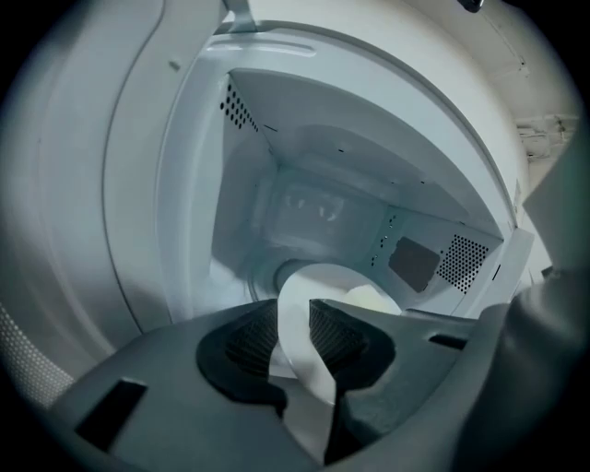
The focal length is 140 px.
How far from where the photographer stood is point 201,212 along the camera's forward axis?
0.215 ft

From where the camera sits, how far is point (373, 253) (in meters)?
0.327

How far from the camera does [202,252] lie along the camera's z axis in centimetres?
7.7

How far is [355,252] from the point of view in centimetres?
34.6

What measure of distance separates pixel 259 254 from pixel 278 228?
0.096m

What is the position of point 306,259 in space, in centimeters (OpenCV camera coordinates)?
(2.5, 5.4, 29.9)

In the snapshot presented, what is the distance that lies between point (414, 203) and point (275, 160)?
0.877 feet

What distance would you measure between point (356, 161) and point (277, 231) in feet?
0.734

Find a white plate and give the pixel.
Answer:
(303, 310)

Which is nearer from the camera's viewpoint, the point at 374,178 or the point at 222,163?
the point at 222,163

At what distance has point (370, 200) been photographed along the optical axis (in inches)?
11.94

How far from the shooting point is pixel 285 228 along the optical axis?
1.080 feet

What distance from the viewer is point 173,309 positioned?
6.1 cm

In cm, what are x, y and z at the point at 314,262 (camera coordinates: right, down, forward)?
(4.3, 6.0, 29.9)

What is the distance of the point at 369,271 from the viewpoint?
1.043 ft

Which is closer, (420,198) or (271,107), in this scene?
(271,107)

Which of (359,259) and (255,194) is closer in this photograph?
(255,194)

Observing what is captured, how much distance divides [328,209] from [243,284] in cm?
24.0
